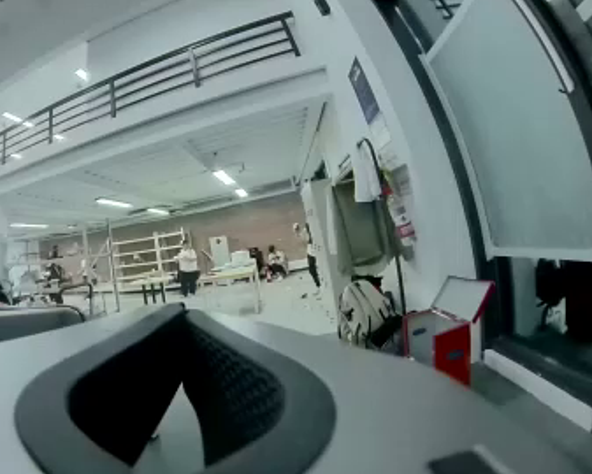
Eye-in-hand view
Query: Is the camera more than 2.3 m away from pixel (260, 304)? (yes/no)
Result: Yes.
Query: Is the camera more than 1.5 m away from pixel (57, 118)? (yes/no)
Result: Yes.
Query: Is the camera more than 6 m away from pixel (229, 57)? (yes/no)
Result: No.
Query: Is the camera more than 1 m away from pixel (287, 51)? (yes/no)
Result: Yes.
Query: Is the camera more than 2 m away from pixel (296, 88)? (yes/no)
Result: Yes.
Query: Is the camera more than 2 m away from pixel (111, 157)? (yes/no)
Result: Yes.
